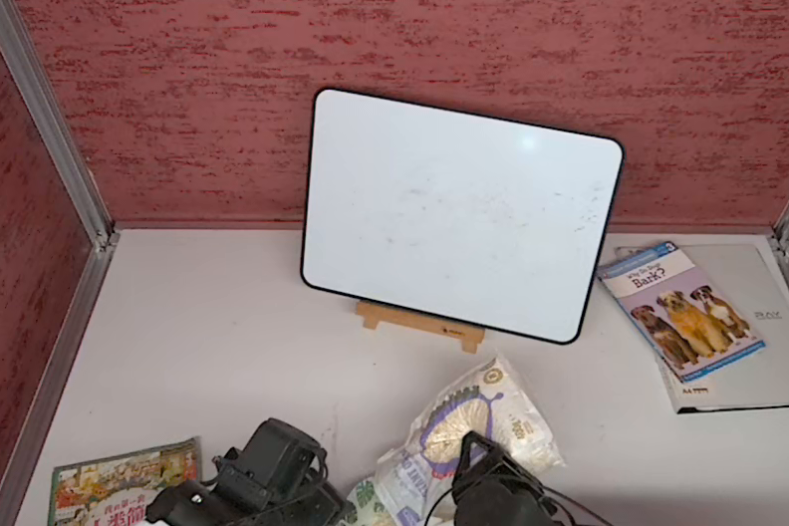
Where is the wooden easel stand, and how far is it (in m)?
(469, 337), 1.057 m
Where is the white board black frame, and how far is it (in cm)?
(499, 224), 98.3 cm
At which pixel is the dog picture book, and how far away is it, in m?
(698, 332), 1.075 m
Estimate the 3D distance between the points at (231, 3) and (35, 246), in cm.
46.4
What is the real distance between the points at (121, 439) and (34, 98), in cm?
51.6
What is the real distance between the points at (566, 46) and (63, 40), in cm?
70.1
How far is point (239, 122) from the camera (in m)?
1.102
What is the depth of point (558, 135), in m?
0.916
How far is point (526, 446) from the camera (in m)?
0.736
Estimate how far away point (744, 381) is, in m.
1.039
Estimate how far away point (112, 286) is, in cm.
115.8
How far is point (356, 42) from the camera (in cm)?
99.8
